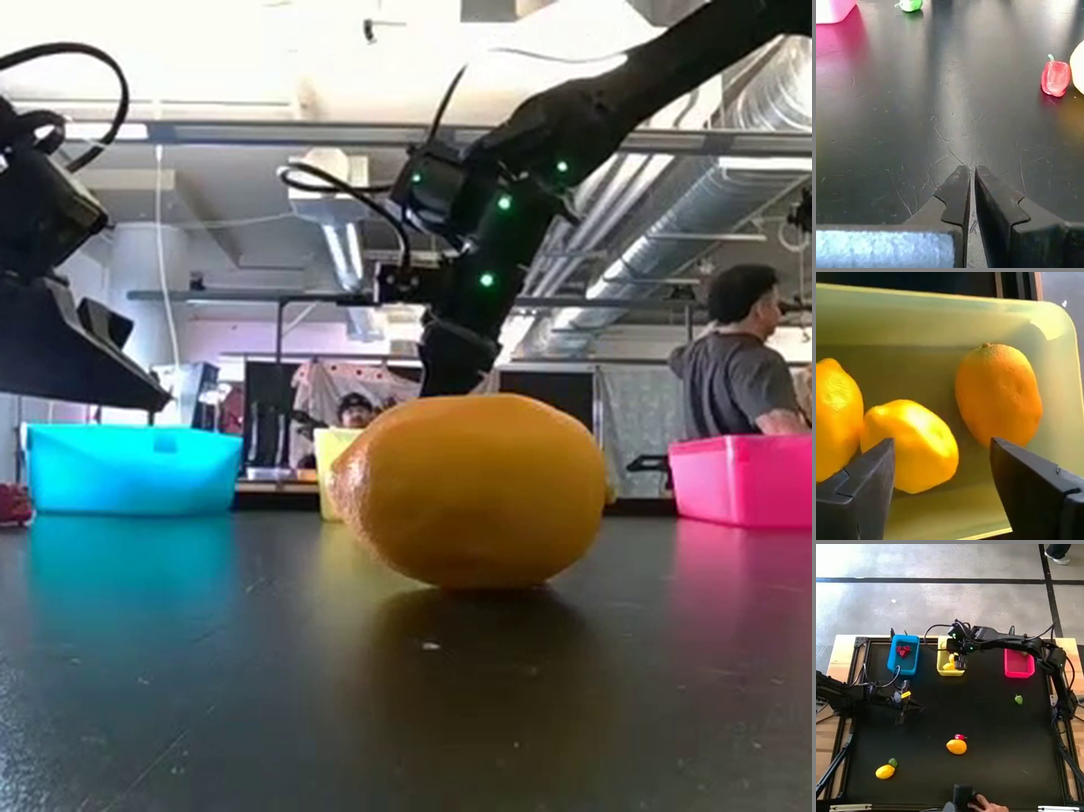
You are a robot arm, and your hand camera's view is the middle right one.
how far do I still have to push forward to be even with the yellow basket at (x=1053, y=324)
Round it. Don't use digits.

Seven centimetres

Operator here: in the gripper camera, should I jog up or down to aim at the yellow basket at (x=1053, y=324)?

Up

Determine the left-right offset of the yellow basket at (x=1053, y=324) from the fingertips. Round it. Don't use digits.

Right by seven centimetres

